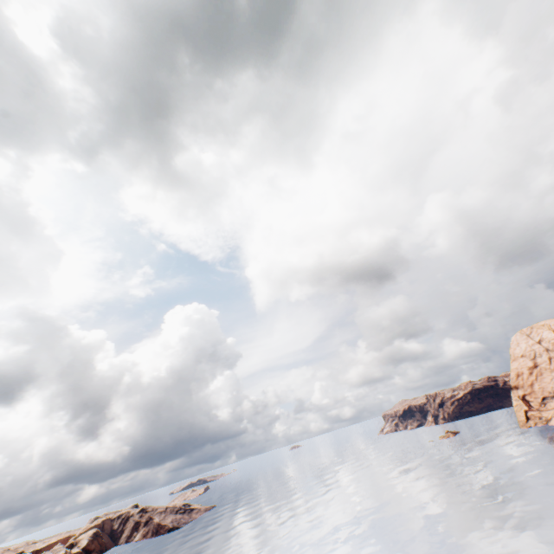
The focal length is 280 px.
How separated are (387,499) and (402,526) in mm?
17568

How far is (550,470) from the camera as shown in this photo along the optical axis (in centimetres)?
5122

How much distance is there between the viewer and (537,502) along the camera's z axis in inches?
1645

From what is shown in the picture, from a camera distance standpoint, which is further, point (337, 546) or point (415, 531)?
point (337, 546)

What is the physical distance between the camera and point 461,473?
64.1 metres

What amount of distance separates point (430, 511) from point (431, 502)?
4.41 metres

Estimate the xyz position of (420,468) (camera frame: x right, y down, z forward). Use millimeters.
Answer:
(40890, 54726, 79062)

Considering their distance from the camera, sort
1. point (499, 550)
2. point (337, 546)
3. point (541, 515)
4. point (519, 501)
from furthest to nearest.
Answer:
point (337, 546)
point (519, 501)
point (541, 515)
point (499, 550)

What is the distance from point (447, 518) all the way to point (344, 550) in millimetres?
17781

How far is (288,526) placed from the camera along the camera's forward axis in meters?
66.2

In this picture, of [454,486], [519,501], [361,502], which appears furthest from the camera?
[361,502]

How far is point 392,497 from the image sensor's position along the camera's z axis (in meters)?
63.5

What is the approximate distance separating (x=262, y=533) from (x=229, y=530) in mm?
18248

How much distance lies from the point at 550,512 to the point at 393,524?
2373 centimetres

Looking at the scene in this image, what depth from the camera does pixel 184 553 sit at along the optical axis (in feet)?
234

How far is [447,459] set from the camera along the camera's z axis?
262 feet

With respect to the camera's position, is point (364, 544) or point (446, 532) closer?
point (446, 532)

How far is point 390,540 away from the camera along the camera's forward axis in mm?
44531

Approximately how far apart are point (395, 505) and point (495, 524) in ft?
77.6

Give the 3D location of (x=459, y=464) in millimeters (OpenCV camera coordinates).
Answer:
(47198, 48543, 71750)

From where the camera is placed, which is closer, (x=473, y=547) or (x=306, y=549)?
(x=473, y=547)

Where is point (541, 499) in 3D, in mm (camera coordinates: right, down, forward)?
(40544, 34041, 42469)

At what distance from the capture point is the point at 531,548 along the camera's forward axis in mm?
32469
